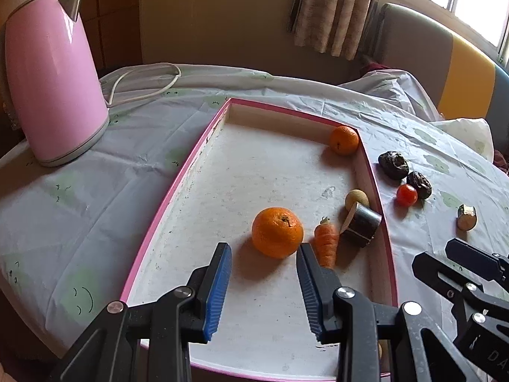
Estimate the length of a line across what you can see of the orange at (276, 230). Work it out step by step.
True size: about 3.8 cm
Opposite edges: (265, 254), (288, 209)
Size in the image = sqrt((288 - 265)^2 + (254 - 209)^2) = 51 px
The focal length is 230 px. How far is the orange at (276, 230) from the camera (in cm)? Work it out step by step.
Depth = focal length * true size / size in the image = 230 * 3.8 / 51 = 17.1 cm
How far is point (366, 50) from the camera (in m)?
0.954
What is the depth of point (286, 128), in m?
0.307
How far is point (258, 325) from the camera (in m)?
0.141
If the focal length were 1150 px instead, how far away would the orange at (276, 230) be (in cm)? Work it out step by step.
Depth = focal length * true size / size in the image = 1150 * 3.8 / 51 = 85.7 cm
